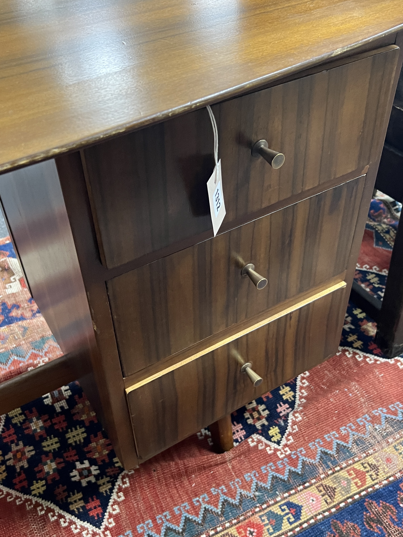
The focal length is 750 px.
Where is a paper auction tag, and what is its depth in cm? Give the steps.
Position in the image: (216, 198)
Endpoints: (215, 235), (220, 159)
Size in pixels = √((220 - 215)² + (235 - 159)²) = 76 px
Real size ≈ 8.1 cm
Depth = focal length × real size / size in pixels = 750 × 8.1 / 76 = 79.9 cm
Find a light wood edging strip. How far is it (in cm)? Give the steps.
Position in the image: (237, 334)
Endpoints: (125, 391), (345, 283)
Size in pixels = √((345 - 125)² + (391 - 283)²) = 245 px
Real size ≈ 31.9 cm
Depth = focal length × real size / size in pixels = 750 × 31.9 / 245 = 97.7 cm
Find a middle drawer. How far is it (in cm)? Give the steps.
Position in the image: (218, 281)
Endpoints: (117, 334), (358, 205)
Size in pixels = √((358 - 117)² + (334 - 205)²) = 273 px
Real size ≈ 32.4 cm
Depth = focal length × real size / size in pixels = 750 × 32.4 / 273 = 89.0 cm
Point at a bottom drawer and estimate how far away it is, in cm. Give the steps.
Position in the image: (224, 377)
Endpoints: (134, 430), (342, 312)
Size in pixels = √((342 - 134)² + (430 - 312)²) = 239 px
Real size ≈ 31.9 cm
Depth = focal length × real size / size in pixels = 750 × 31.9 / 239 = 100.1 cm
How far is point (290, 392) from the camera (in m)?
1.242
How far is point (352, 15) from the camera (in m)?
0.780
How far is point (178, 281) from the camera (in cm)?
84.3
